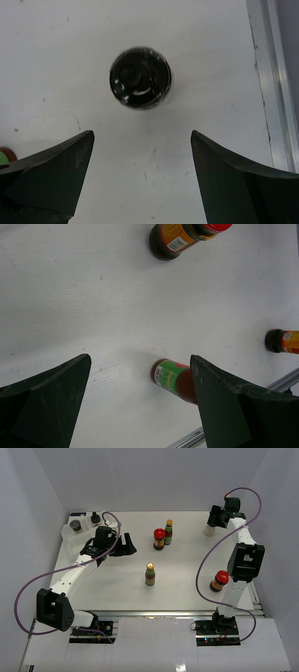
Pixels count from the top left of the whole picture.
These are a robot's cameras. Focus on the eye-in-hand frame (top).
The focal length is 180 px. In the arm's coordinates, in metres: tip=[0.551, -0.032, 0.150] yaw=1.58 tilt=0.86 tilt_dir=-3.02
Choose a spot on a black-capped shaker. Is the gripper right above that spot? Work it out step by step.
Black-capped shaker: pixel (140, 77)
Where the gripper would land: (156, 122)
Error right in the image ≈ -0.002 m
Error up in the image ≈ 0.048 m
Image right, in the arm's axes = (cos(yaw), sin(yaw)) = (cos(1.58), sin(1.58)) = (-0.009, 1.000)
Image up, in the arm's axes = (-sin(yaw), cos(yaw)) = (-1.000, -0.009)
Move = error right · image right + error up · image up = -0.002 · (-0.009, 1.000) + 0.048 · (-1.000, -0.009) = (-0.048, -0.002) m
Goal = tip + move = (0.551, -0.032) + (-0.048, -0.002) = (0.503, -0.034) m
Distance to move = √((-0.048)² + (-0.002)²) = 0.048 m
Lined up (within 0.02 m)? 0.048 ≥ 0.02, so no
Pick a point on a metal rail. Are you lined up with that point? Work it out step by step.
Metal rail: pixel (275, 84)
Where the gripper would land: (156, 122)
Error right in the image ≈ 0.178 m
Error up in the image ≈ 0.060 m
Image right, in the arm's axes = (cos(yaw), sin(yaw)) = (cos(1.58), sin(1.58)) = (-0.009, 1.000)
Image up, in the arm's axes = (-sin(yaw), cos(yaw)) = (-1.000, -0.009)
Move = error right · image right + error up · image up = 0.178 · (-0.009, 1.000) + 0.060 · (-1.000, -0.009) = (-0.062, 0.177) m
Goal = tip + move = (0.551, -0.032) + (-0.062, 0.177) = (0.489, 0.145) m
Distance to move = √((-0.062)² + 0.177²) = 0.188 m
Lined up (within 0.02 m)? 0.188 ≥ 0.02, so no
